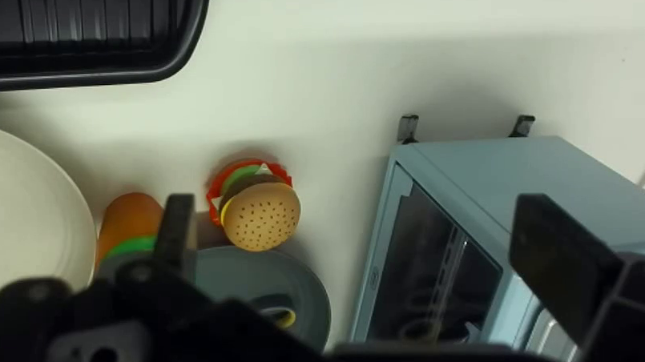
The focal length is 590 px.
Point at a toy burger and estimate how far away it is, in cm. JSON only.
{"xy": [251, 194], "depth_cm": 48.4}
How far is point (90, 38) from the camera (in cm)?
43.9
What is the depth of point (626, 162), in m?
0.662
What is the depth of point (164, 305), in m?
0.105
